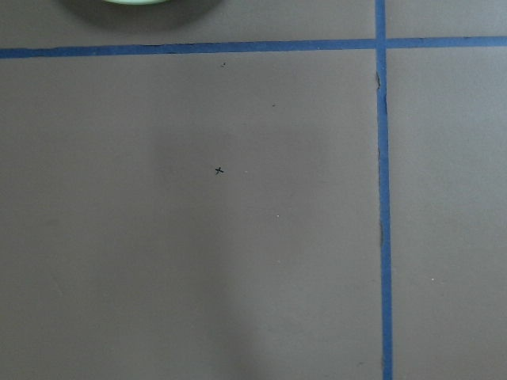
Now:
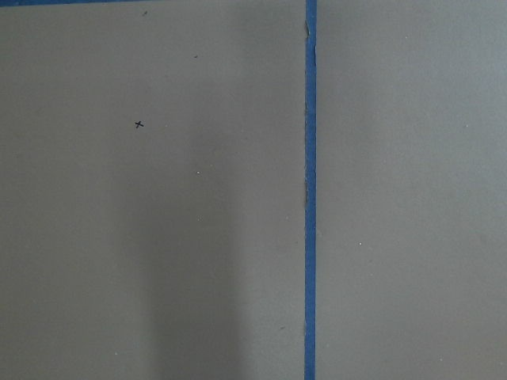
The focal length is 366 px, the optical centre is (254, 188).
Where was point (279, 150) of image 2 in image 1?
[354, 192]
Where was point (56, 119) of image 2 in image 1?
[135, 166]
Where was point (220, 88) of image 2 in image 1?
[297, 135]
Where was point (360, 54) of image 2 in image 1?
[427, 102]
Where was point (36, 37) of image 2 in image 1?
[114, 86]
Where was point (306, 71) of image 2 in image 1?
[378, 118]
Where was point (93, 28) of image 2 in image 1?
[172, 77]
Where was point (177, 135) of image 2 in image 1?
[256, 180]
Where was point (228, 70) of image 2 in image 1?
[304, 117]
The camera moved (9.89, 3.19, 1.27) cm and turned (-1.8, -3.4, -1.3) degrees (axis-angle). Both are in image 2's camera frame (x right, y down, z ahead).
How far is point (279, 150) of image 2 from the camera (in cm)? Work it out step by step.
Match in image 1: (354, 192)
Lens distortion: small
Without the rotation = (354, 192) rotated by (1.8, 3.4, 1.3) degrees = (378, 183)
Parallax in x = 378 - 279 = 99 px
Pixels from centre = 378 - 254 = 124 px
Depth = (focal length * move right - pixels from centre * move ahead) / parallax = (366 * 9.89 - 124 * 1.27) / 99 = (3619.74 - 157.48) / 99 = 3462.26 / 99 = 35.0 cm
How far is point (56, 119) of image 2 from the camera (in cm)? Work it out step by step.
Match in image 1: (135, 166)
Lens distortion: small
Without the rotation = (135, 166) rotated by (1.8, 3.4, 1.3) degrees = (159, 152)
Parallax in x = 159 - 56 = 103 px
Pixels from centre = 159 - 254 = -95 px
Depth = (focal length * move right - pixels from centre * move ahead) / parallax = (366 * 9.89 - (-95) * 1.27) / 103 = (3619.74 - (-120.65)) / 103 = 3740.39 / 103 = 36.3 cm
